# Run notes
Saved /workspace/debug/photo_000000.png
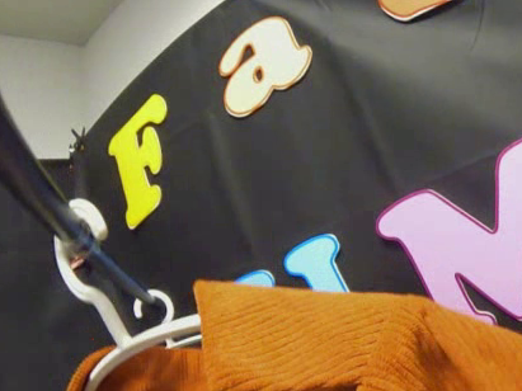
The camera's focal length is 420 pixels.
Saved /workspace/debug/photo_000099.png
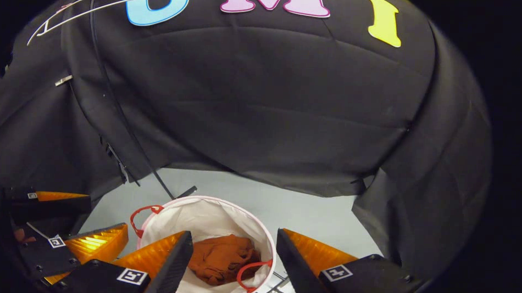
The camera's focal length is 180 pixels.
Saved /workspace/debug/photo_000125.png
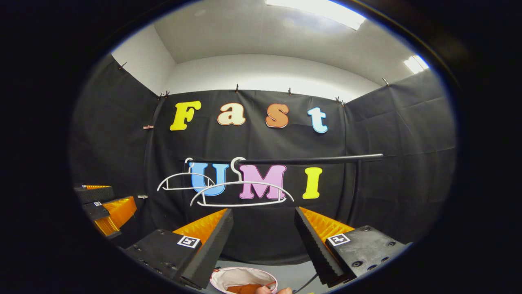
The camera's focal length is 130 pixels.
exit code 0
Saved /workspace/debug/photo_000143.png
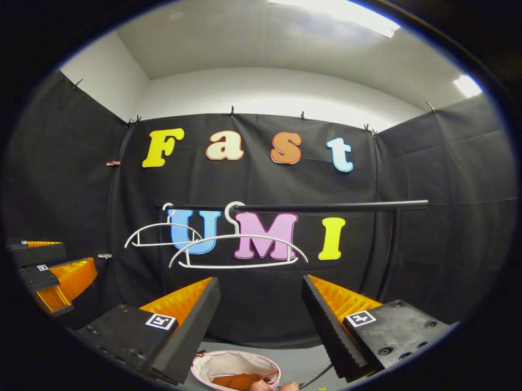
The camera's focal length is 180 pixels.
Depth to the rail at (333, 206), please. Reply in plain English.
About 0.309m from the camera.
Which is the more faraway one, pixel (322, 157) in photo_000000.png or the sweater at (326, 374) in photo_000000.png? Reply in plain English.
Pixel (322, 157) in photo_000000.png is the more distant one.
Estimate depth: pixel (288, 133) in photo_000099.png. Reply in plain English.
The camera is 0.761m from pixel (288, 133) in photo_000099.png.
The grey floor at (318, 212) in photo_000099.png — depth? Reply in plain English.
Around 0.939m.
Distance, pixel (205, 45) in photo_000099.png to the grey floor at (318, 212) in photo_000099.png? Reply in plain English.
Around 1.078m.
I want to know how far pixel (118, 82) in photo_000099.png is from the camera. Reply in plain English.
About 0.587m.
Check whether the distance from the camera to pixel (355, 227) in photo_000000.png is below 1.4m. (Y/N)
Y
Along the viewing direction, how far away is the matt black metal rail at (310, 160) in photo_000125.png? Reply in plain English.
It's 0.315m away.
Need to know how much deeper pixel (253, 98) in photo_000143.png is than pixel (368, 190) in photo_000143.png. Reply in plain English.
Pixel (253, 98) in photo_000143.png is farther by 0.435m.
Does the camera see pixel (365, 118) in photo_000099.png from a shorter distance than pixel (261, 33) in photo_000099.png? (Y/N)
N
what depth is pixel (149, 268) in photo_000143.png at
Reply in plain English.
It's roughly 0.859m from the lens.
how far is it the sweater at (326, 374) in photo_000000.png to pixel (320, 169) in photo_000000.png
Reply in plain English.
~0.643m
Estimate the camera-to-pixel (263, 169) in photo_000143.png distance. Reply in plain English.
It's 1.030m away.
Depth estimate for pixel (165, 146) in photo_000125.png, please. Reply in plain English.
0.884m from the camera.
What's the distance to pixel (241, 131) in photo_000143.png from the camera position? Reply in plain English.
Close to 1.071m.
